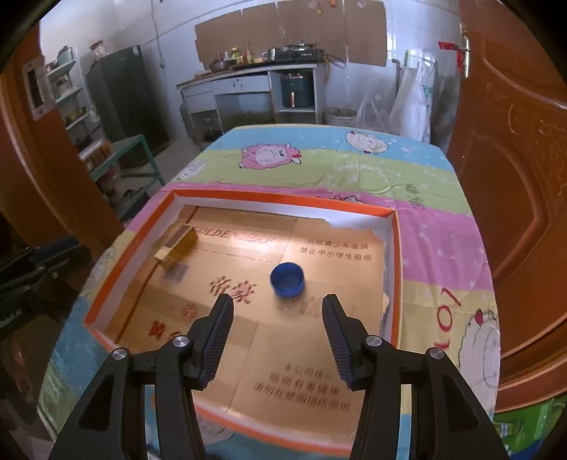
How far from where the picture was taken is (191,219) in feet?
0.945

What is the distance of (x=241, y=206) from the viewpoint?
278 mm

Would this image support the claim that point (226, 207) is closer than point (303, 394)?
No

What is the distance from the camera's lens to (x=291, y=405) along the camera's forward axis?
135mm

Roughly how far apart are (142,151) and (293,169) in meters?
2.523

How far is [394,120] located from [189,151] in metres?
1.963

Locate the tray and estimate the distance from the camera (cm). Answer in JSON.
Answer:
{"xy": [284, 202], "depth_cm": 25.3}

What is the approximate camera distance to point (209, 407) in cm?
13.4

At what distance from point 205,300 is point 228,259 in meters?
0.053

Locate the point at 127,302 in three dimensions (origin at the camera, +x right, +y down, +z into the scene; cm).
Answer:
(-18.5, 7.3, 21.2)

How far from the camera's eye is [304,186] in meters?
0.306

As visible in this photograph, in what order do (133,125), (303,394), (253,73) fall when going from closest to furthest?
(303,394), (253,73), (133,125)

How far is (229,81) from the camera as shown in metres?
1.307

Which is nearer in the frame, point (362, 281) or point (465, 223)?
point (362, 281)

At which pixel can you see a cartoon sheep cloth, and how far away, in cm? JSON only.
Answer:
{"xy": [319, 159], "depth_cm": 35.5}

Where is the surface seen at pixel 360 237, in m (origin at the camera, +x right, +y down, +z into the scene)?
(0.089, -0.005, 0.228)

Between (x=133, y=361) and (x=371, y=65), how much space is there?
208.7 centimetres

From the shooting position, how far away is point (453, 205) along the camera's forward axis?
254mm

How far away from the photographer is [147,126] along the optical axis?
6.531 feet
